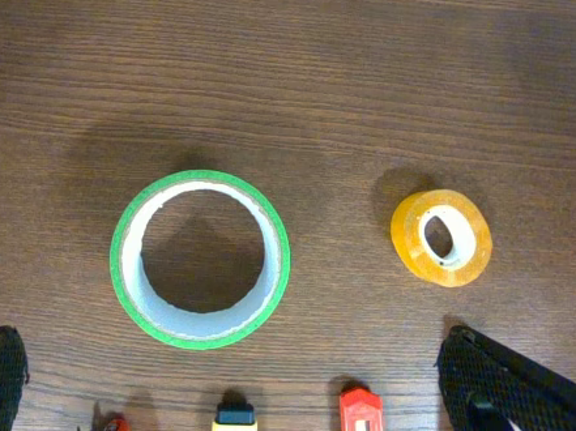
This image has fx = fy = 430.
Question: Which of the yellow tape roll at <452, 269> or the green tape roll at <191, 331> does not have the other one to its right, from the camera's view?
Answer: the yellow tape roll

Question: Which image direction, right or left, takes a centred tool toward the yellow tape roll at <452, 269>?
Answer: right

